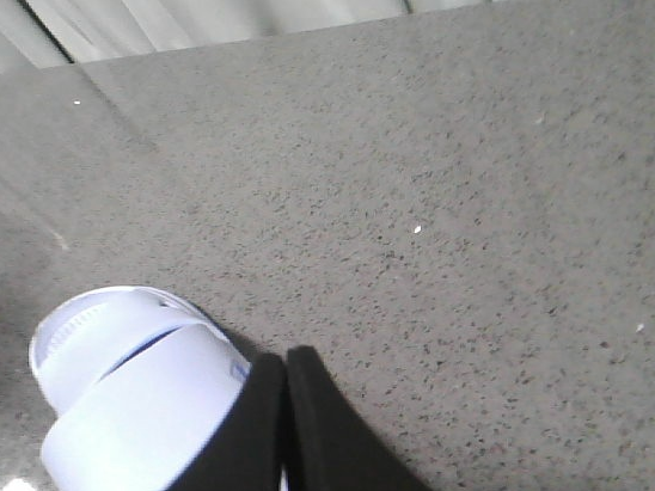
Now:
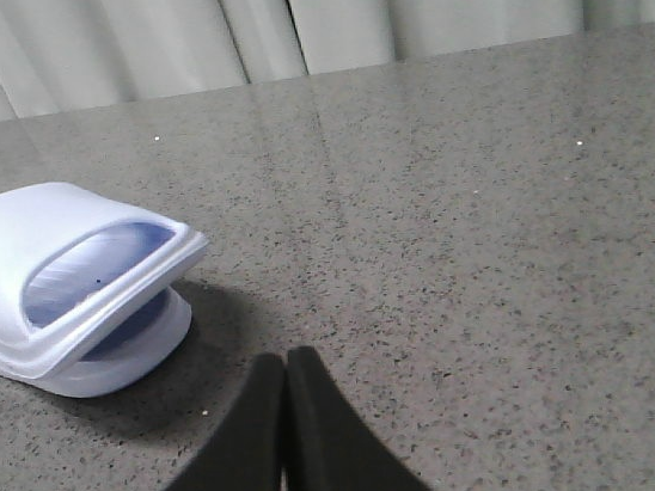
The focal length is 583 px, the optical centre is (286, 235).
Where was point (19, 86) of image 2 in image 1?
[153, 22]
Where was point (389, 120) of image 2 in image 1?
[613, 123]
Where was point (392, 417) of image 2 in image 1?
out of view
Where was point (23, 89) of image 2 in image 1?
[157, 24]
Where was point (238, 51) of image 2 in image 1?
out of view
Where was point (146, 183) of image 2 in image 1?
[288, 197]
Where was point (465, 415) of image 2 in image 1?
out of view
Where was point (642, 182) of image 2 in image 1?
out of view
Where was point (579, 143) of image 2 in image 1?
out of view
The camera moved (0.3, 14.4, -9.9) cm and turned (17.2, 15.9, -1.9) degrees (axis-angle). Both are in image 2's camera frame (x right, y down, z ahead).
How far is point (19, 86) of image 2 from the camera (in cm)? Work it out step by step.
In image 1: (153, 22)
Lens distortion: small
Corrected for the turn = (153, 22) rotated by (-17.2, -15.9, 1.9) degrees = (-14, 188)
Parallax in y = 188 − 86 = 102 px
Pixels from centre = 188 − 235 = -47 px
Depth = (focal length × move down − pixels from centre × move ahead) ÷ parallax = (583 × 14.4 − (-47) × (-9.9)) ÷ 102 = (8395.2 − 465.3) ÷ 102 = 7929.9 ÷ 102 = 77.7 cm
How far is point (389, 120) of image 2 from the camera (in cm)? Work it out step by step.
In image 1: (613, 123)
Lens distortion: small
Corrected for the turn = (613, 123) rotated by (-17.2, -15.9, 1.9) degrees = (422, 310)
Parallax in y = 310 − 120 = 190 px
Pixels from centre = 310 − 235 = 75 px
Depth = (focal length × move down − pixels from centre × move ahead) ÷ parallax = (583 × 14.4 − 75 × (-9.9)) ÷ 190 = (8395.2 − (-742.5)) ÷ 190 = 9137.7 ÷ 190 = 48.1 cm
